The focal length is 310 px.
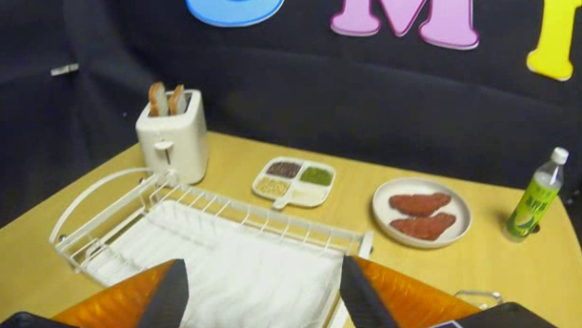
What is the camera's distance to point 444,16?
55.2 centimetres

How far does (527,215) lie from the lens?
44.3 centimetres

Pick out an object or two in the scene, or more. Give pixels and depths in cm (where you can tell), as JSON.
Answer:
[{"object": "cream toaster", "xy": [173, 140], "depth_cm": 54.2}, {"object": "green bottle", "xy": [535, 195]}, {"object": "white wire dish rack", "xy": [181, 215]}, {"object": "plate", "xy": [421, 213], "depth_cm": 55.1}, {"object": "thin wire handle", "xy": [478, 297]}]

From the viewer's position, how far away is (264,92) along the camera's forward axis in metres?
0.778

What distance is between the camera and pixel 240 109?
827 millimetres

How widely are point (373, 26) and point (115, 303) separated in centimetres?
70.3

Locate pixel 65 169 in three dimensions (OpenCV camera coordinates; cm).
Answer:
(-74.7, 3.6, 84.6)

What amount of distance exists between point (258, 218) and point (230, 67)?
1.525 ft

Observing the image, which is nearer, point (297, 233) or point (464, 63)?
point (297, 233)

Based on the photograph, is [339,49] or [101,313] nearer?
[101,313]

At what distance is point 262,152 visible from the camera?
77.0cm

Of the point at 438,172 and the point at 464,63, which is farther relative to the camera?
the point at 438,172

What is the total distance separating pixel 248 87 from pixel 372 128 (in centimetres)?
34.0

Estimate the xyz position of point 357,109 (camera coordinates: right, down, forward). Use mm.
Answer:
(163, -150, 736)

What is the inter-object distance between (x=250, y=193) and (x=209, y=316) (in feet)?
1.018

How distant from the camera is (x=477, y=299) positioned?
0.374 meters

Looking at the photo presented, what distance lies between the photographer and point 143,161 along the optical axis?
697 millimetres

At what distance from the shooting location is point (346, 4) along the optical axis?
594mm
